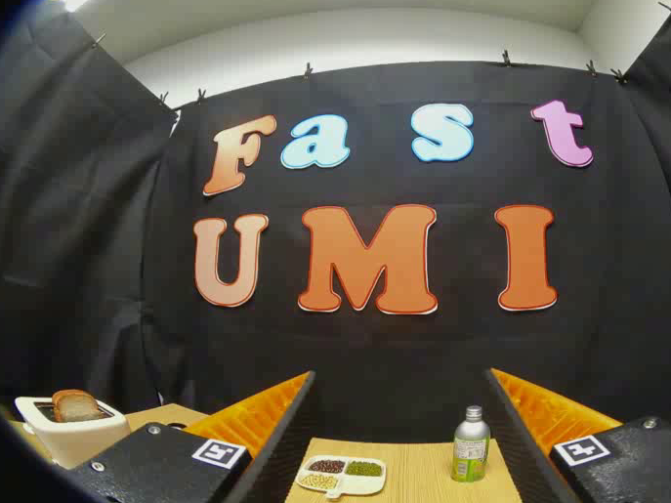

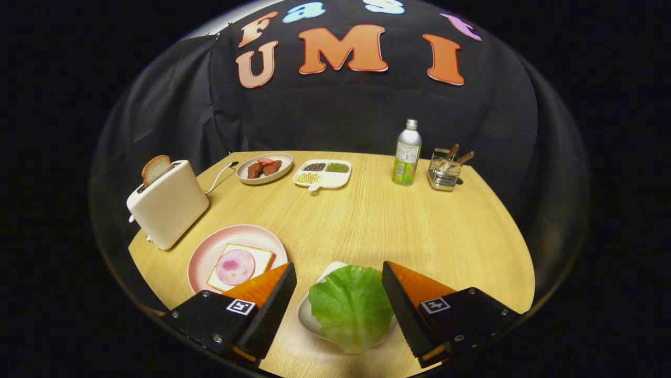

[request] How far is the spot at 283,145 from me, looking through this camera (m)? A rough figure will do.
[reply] approx. 0.8 meters
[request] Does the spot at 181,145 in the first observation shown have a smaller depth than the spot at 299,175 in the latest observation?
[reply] no
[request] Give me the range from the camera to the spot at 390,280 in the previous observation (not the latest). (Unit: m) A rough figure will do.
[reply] approx. 0.8 meters
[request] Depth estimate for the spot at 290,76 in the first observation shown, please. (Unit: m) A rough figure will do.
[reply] approx. 1.3 meters
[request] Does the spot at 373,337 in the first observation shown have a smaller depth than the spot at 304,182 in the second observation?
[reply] no
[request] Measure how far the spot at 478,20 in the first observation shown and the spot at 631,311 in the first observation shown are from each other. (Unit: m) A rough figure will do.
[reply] approx. 2.1 meters
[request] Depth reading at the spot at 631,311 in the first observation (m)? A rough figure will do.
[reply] approx. 0.6 meters
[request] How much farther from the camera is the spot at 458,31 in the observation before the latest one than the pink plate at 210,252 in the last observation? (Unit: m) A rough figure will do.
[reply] 1.1 meters
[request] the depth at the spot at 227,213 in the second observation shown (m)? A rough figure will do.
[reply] approx. 0.4 meters
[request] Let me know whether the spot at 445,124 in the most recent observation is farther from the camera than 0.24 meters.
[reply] yes
